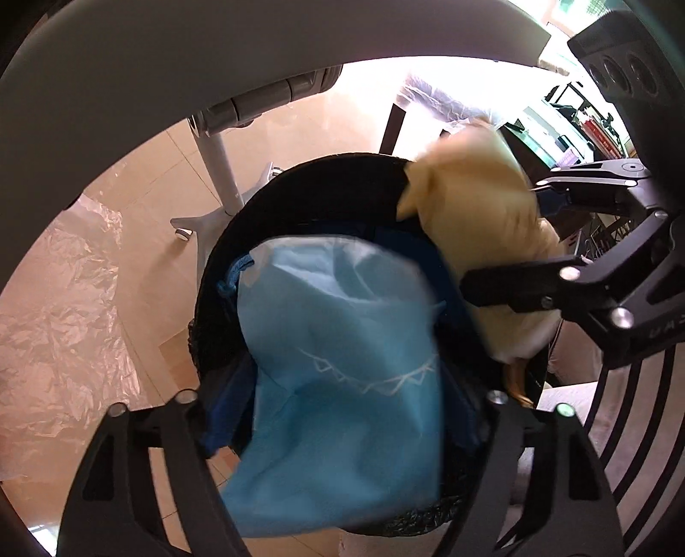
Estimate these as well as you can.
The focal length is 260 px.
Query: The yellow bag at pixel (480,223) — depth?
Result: around 8.3 cm
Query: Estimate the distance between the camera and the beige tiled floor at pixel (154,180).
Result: around 91.6 cm
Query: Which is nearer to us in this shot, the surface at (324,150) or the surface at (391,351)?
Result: the surface at (391,351)
